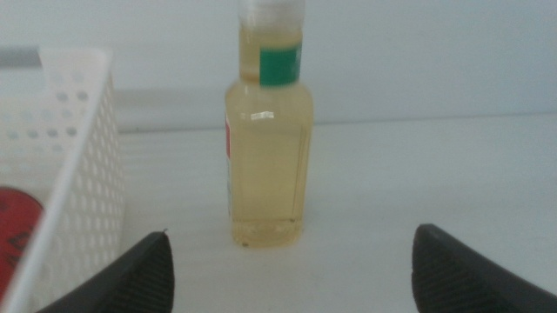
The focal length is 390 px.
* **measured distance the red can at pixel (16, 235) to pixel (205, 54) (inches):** 9.9
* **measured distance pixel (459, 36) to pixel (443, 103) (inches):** 3.5
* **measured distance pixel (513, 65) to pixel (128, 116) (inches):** 18.5
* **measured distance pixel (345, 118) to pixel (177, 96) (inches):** 8.2
